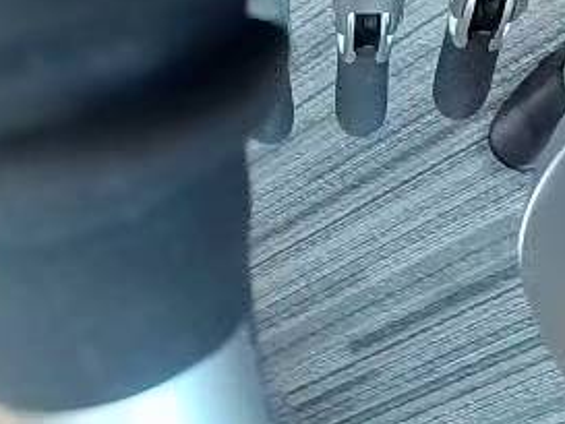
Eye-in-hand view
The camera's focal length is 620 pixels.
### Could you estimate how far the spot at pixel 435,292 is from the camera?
60.0 cm.

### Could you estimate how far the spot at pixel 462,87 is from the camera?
17.1 cm.

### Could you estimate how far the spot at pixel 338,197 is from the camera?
61.9 cm.

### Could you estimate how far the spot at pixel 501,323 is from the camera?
58.6 cm.

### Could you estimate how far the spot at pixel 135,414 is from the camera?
4.9 cm.

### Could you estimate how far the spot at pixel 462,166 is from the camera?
58.5 cm.

